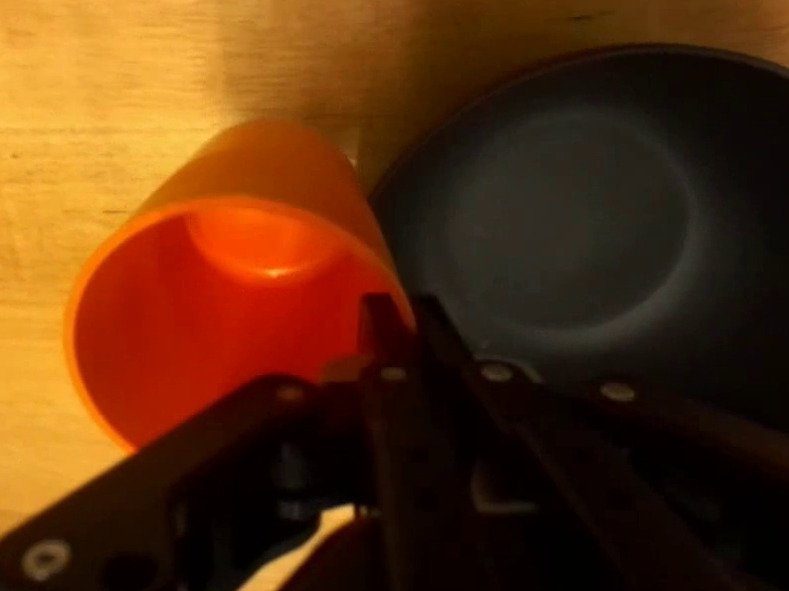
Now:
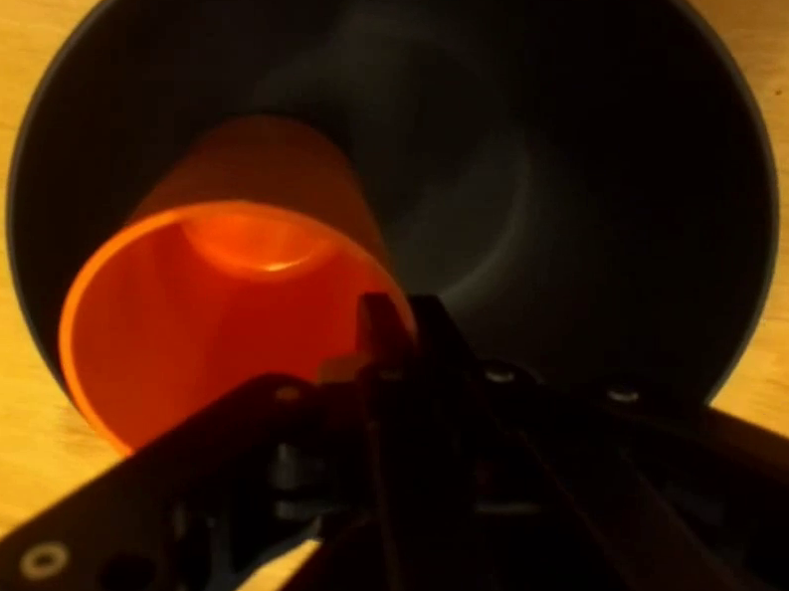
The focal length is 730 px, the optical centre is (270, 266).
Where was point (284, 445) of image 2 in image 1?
on the gripper
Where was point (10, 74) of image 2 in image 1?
hidden
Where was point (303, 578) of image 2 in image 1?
on the gripper
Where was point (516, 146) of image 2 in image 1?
[672, 198]
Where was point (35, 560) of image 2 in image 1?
on the gripper
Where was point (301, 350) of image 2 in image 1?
moved
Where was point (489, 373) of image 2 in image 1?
on the gripper
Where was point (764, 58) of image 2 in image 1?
out of view
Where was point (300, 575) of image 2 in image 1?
on the gripper
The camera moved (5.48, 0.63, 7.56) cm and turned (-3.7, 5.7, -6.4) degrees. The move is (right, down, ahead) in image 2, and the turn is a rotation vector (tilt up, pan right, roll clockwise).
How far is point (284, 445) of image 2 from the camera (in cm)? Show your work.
Match in image 1: it moves with the camera, so can't triangulate
Depth by eye ≈ 11.4 cm
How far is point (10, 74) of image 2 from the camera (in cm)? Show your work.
Match in image 1: hidden, so can't triangulate
Depth by eye ≈ 22.3 cm
